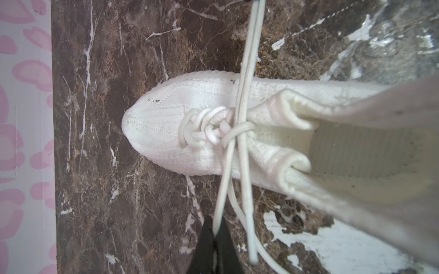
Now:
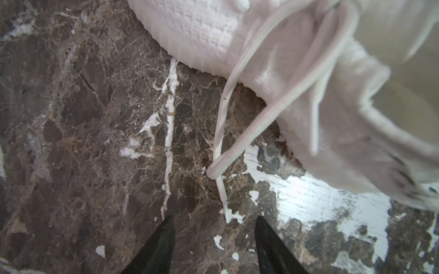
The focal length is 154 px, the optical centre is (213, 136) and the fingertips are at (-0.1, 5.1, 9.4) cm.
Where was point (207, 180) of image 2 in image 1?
[245, 256]
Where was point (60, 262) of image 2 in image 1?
out of view
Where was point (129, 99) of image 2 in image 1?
[172, 210]
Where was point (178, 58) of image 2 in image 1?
[188, 174]
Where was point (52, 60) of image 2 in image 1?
[130, 204]
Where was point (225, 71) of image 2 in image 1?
[214, 172]
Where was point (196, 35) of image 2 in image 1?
[190, 167]
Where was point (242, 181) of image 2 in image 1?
[275, 249]
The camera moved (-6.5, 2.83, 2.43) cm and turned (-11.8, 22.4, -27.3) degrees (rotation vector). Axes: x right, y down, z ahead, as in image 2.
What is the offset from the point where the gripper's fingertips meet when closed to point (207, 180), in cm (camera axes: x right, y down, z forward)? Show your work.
Same point in image 1: (245, 256)
Lens distortion: small
Without the rotation = (245, 256) rotated by (11.8, -22.4, 27.3) degrees = (138, 205)
Parallax in x = 138 - 207 = -69 px
Pixels from centre = 138 - 213 = -75 px
Depth = (focal length * move right - pixels from centre * move ahead) / parallax = (154 * (-6.5) - (-75) * 2.43) / (-69) = (-1001 - (-182.25)) / (-69) = -818.75 / (-69) = 11.9 cm
Right of the camera ~ -0.5 cm
Down from the camera ~ 3.1 cm
Offset = (right, down, depth) - fingertips = (-0.5, 3.1, 11.9) - (-0.1, 5.1, 9.4) = (-0.4, -2.0, 2.5) cm
Would the fingertips close on that exact spot? no
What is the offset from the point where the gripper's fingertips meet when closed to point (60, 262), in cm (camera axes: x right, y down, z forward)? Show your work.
Same point in image 1: out of view, so can't triangulate
Depth by eye ~ 13.5 cm
Right of the camera ~ -13.5 cm
Down from the camera ~ 10.4 cm
Offset = (right, down, depth) - fingertips = (-13.5, 10.4, 13.5) - (-0.1, 5.1, 9.4) = (-13.4, 5.3, 4.1) cm
Would the fingertips close on that exact spot? no
